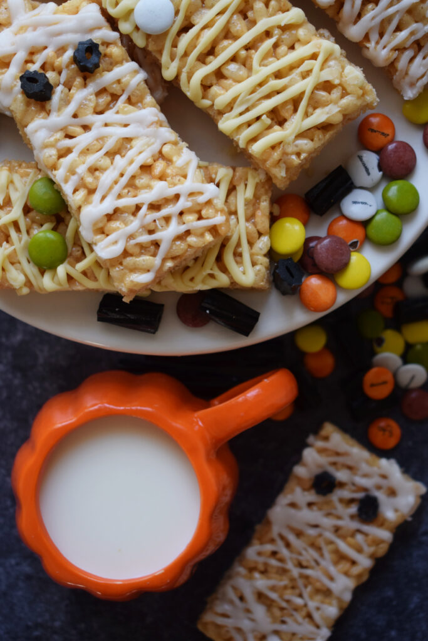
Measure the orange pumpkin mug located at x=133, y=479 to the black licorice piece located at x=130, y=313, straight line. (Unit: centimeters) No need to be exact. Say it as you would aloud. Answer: Six centimetres.
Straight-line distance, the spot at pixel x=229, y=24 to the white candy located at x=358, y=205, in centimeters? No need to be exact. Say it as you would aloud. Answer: Eight centimetres.
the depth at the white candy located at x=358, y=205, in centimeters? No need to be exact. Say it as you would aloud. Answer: Thirty-seven centimetres.
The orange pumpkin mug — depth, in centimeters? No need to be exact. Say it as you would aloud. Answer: Thirty-seven centimetres.
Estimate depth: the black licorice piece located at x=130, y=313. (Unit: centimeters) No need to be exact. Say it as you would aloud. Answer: Thirty-seven centimetres.
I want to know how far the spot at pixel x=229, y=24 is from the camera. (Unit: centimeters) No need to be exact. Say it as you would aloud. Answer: Thirty-five centimetres.
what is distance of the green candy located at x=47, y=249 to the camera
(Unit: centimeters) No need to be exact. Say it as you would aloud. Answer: Thirty-six centimetres.
